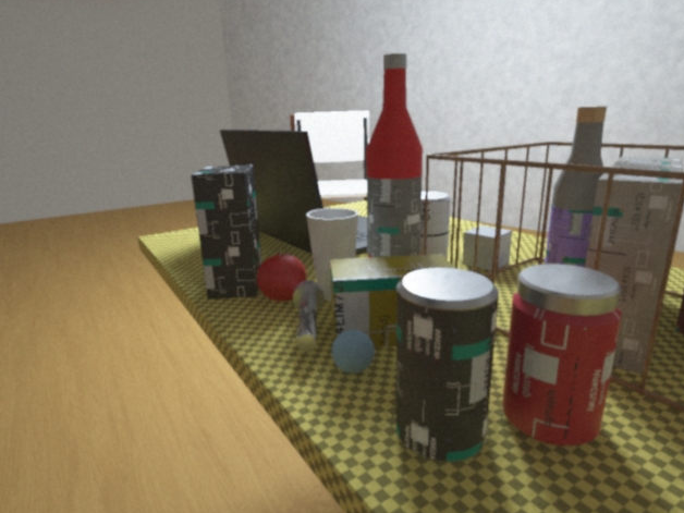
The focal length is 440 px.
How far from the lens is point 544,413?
11.98 inches

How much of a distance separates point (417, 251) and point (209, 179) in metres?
0.29

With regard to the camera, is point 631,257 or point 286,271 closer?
point 631,257

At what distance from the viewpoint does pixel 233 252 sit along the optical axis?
56.7 cm

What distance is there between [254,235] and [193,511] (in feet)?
2.43

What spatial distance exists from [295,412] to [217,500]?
81.4 cm

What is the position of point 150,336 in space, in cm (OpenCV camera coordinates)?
(-78.0, 32.4, 177.4)

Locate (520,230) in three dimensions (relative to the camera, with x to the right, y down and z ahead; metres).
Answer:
(0.266, -0.039, 0.652)

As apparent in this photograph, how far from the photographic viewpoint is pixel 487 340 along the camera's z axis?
27.6cm

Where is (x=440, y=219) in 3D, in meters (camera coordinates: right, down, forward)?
(0.146, -0.055, 0.647)

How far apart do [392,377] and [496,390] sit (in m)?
0.09

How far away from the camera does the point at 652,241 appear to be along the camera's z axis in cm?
36.1

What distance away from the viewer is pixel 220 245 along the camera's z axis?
563mm

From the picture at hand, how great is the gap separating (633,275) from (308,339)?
0.29m

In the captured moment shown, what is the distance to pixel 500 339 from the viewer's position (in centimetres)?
46.2

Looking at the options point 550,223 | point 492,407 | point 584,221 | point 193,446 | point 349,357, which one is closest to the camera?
point 492,407

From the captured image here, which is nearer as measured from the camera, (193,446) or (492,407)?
(492,407)

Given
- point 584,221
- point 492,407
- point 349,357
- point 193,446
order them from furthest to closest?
point 193,446 → point 584,221 → point 349,357 → point 492,407

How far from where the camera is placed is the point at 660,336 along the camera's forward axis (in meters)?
0.46

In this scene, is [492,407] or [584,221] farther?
[584,221]

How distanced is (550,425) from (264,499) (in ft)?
2.90

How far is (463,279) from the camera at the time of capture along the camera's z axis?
296 millimetres

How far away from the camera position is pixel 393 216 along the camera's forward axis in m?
0.58
